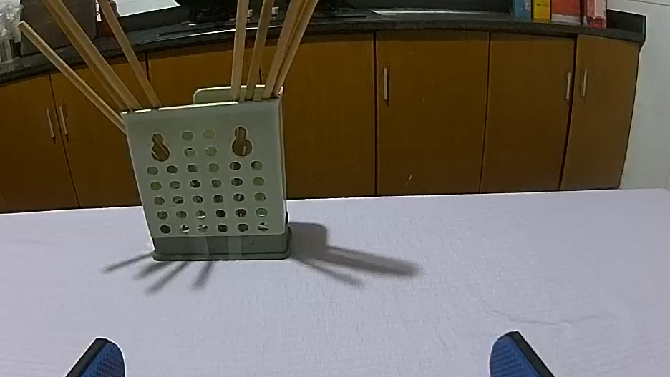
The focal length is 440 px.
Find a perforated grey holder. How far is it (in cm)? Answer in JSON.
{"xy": [187, 153], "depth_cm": 36.1}
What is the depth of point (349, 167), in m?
1.594
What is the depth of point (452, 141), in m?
1.564
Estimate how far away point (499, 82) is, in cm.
146.6
